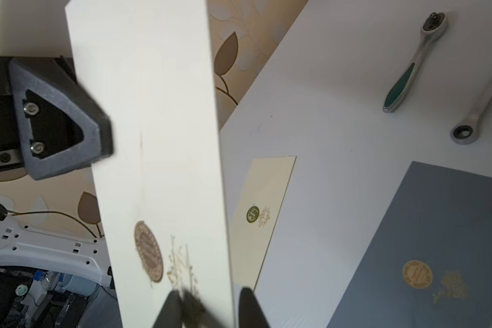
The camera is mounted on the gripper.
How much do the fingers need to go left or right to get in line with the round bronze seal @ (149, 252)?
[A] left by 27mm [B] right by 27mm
A
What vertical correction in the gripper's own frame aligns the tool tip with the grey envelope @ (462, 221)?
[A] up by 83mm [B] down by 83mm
B
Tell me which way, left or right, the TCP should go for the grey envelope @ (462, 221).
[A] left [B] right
B
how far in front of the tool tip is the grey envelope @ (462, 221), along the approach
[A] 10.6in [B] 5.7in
B
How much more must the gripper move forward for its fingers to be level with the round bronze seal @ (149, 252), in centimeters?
2.8cm
